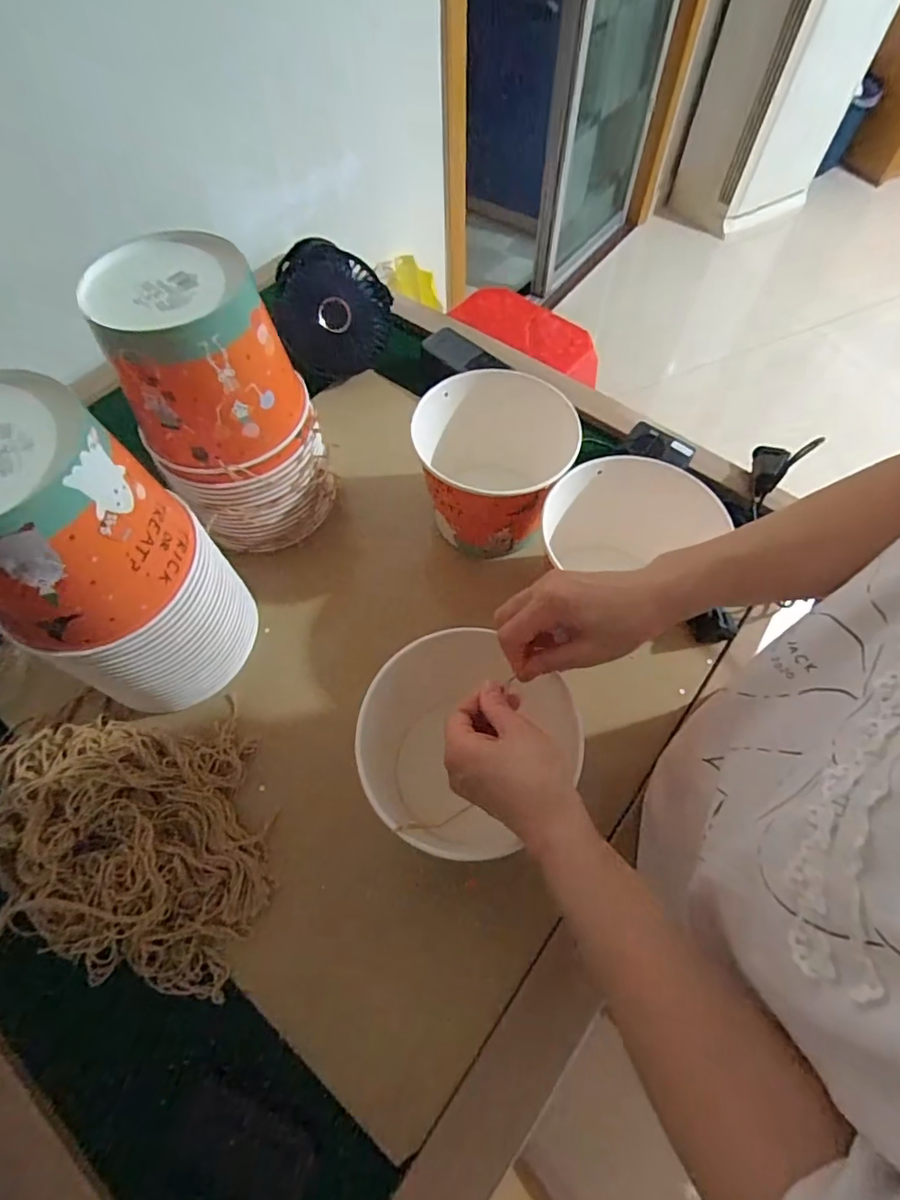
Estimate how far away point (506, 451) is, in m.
0.527
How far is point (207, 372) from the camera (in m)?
0.463
